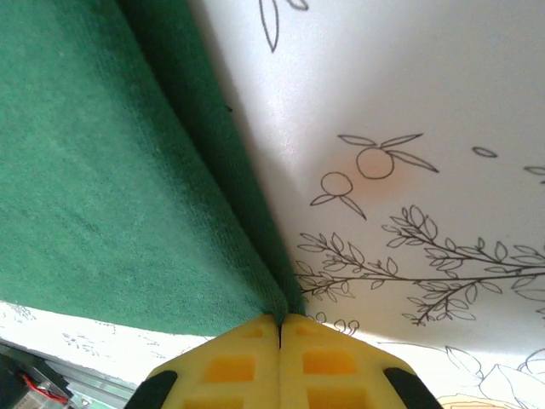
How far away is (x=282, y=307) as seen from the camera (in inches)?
3.44

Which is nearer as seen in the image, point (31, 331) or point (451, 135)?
point (451, 135)

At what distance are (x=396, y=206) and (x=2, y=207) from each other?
13.0 centimetres

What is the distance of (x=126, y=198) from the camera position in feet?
0.279

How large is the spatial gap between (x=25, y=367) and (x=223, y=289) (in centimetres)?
43.2

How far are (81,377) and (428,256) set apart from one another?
37.4 cm

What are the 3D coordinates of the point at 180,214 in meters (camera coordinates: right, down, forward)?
(-0.022, 0.002, 0.076)

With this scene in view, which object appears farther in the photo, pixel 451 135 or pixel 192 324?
pixel 192 324

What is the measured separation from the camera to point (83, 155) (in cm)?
8.0

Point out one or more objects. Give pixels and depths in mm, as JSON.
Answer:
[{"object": "green hem", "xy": [129, 196], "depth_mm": 84}]

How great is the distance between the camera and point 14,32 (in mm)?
62

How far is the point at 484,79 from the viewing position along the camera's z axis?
0.149 feet

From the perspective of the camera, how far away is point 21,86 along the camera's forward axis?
0.071 m

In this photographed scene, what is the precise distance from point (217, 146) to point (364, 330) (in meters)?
0.063

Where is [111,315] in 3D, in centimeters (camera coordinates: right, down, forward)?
(-7.1, 4.8, 14.3)

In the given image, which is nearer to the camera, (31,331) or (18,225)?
(18,225)

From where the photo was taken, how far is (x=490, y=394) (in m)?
0.085

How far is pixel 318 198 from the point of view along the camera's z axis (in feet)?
0.229
